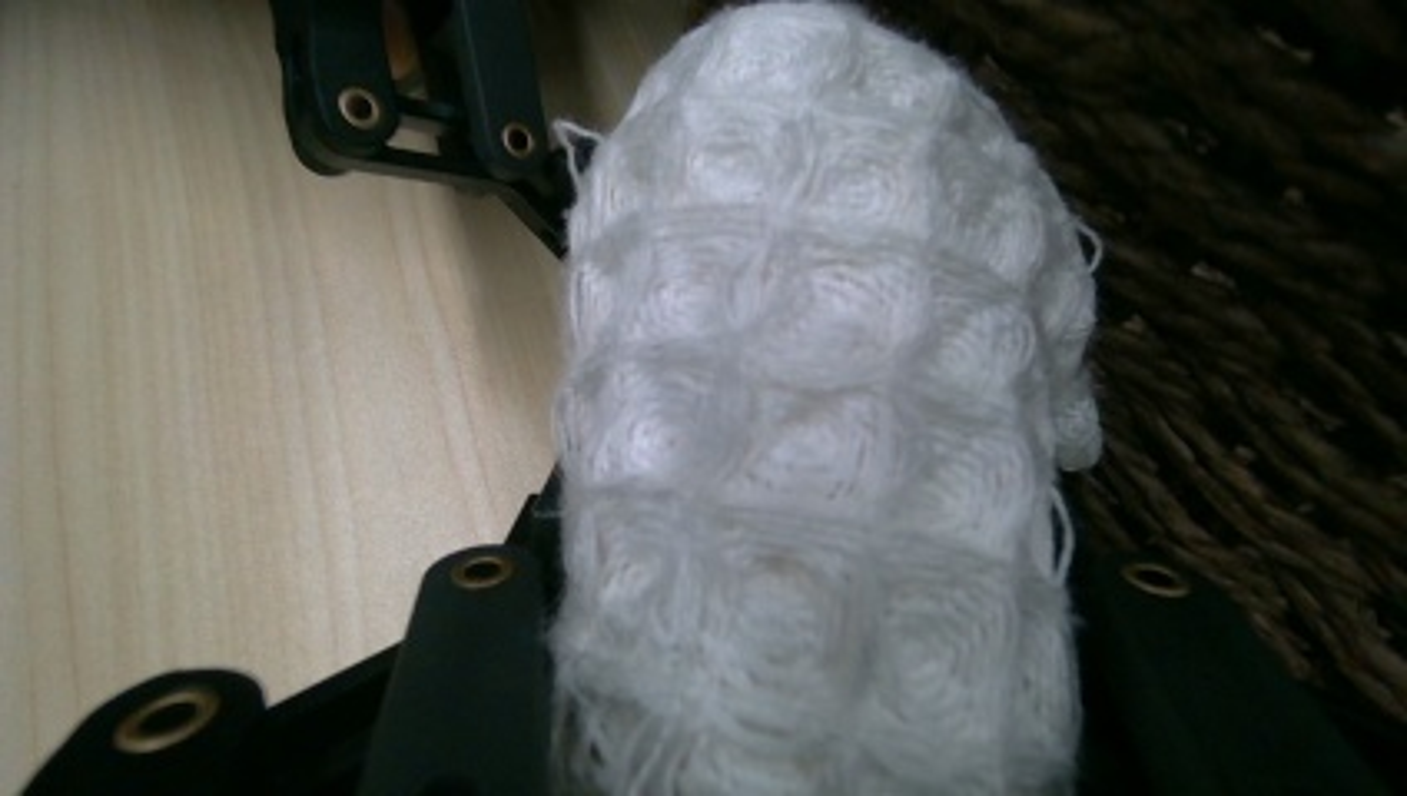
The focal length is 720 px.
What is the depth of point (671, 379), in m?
0.07
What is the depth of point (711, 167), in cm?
7.3
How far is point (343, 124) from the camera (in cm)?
10.0
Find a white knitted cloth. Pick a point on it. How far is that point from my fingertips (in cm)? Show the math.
Where the fingertips would meet: at (759, 440), depth ≈ 11.2 cm
White knitted cloth: at (827, 406), depth ≈ 6.5 cm
Forward = object depth − fingertip depth = 6.5 − 11.2 = -4.7 cm
Right of the fingertips ≈ 0.2 cm
Down from the fingertips ≈ -0.6 cm
Distance = √(forward² + right² + down²) = √((-4.7)² + 0.2² + (-0.6)²) = 4.7 cm
